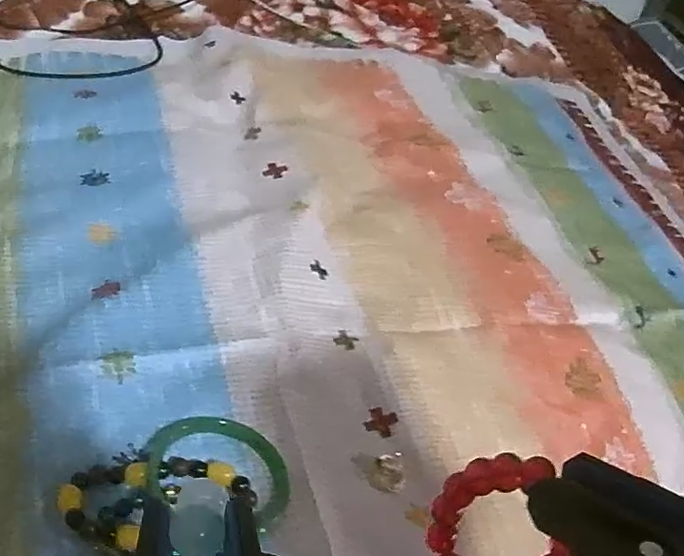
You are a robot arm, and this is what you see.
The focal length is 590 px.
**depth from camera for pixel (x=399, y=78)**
679 millimetres

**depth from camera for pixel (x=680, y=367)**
490 millimetres

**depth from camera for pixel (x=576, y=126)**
793 millimetres

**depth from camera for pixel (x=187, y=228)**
394 millimetres

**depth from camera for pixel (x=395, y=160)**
543 millimetres

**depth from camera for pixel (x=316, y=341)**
355 millimetres

